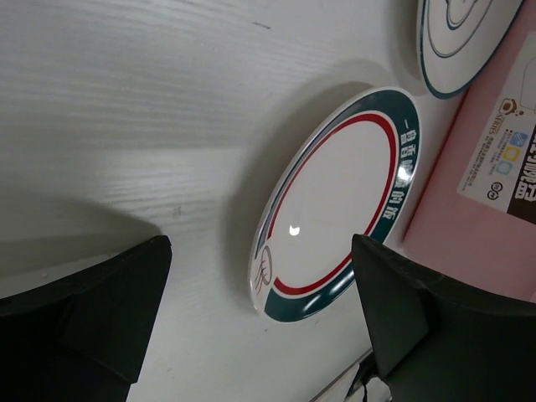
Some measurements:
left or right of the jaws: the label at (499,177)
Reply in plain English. Relative to the gripper, the label at (499,177) is on the right.
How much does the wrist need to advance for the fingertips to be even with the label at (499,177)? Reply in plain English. Along the gripper's pointing direction, the label at (499,177) lies ahead of the fingertips by 127 mm.
